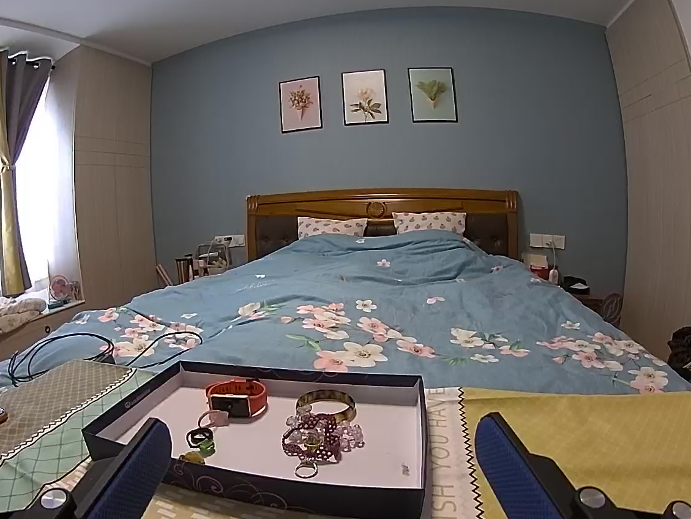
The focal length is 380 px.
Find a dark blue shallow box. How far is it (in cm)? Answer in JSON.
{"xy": [242, 458], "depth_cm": 31.1}
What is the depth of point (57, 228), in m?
2.166
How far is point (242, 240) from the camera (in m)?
2.687
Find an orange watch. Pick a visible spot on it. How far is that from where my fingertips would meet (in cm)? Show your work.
Where the fingertips would meet: at (324, 420), depth ≈ 12.9 cm
Orange watch: at (235, 399), depth ≈ 37.3 cm
Forward = object depth - fingertip depth = 37.3 - 12.9 = 24.4 cm
Right of the fingertips ≈ -8.9 cm
Down from the fingertips ≈ 4.9 cm
Straight-line distance = sqrt(forward^2 + right^2 + down^2) = sqrt(24.4^2 + (-8.9)^2 + 4.9^2) = 26.4 cm
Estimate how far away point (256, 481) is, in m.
0.245
